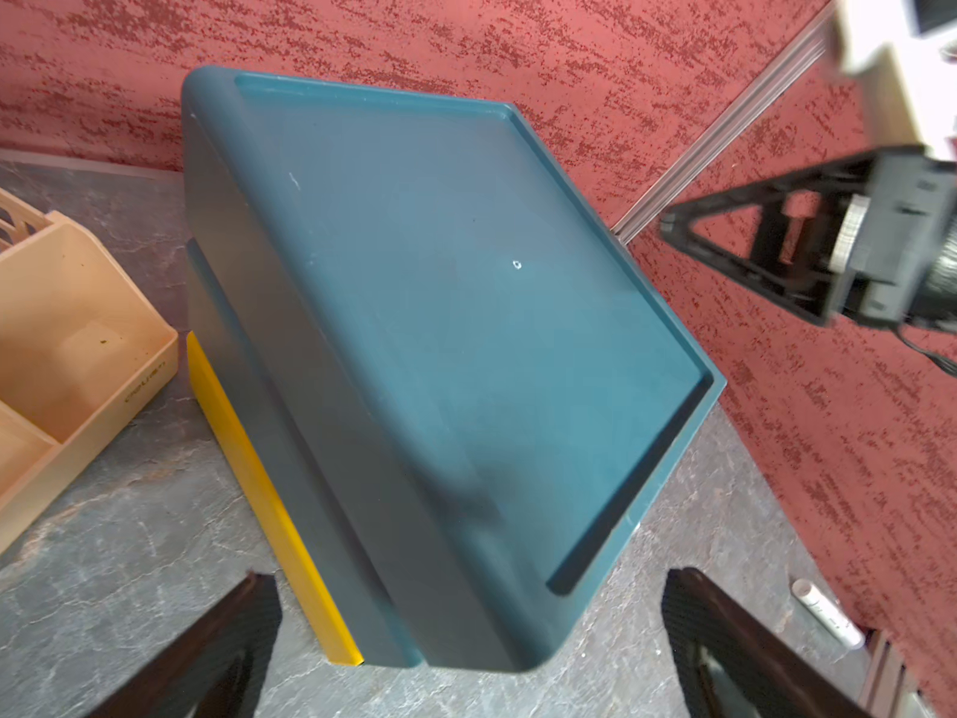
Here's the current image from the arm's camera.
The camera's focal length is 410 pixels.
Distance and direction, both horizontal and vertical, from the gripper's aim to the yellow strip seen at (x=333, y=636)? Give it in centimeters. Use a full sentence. Depth aside, aligning with the yellow strip needs a move of 7.7 cm left and 14.4 cm down.
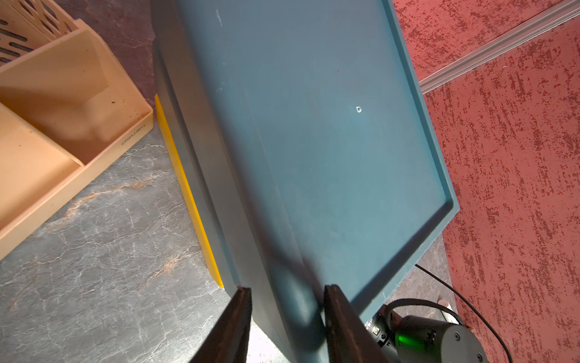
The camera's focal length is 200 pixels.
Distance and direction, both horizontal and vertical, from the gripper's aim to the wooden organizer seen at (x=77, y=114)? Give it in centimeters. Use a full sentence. Depth aside, aligning with the wooden organizer needs a move of 23.2 cm left and 4.8 cm up.
